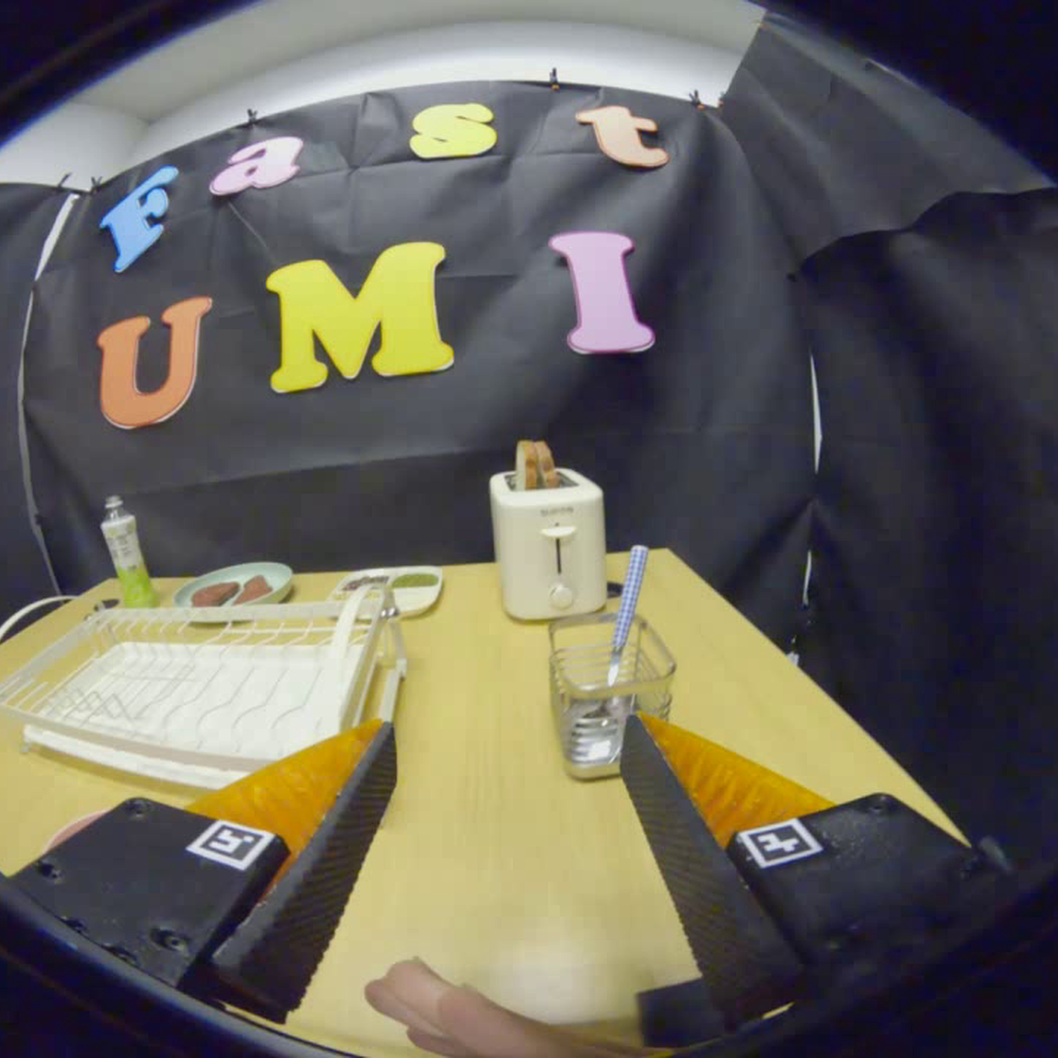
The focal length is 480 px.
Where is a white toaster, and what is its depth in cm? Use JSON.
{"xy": [550, 519], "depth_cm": 50.7}
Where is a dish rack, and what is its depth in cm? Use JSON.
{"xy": [178, 692], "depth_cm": 36.7}
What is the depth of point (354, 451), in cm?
79.6
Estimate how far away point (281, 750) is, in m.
0.304
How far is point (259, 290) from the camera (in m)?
0.689
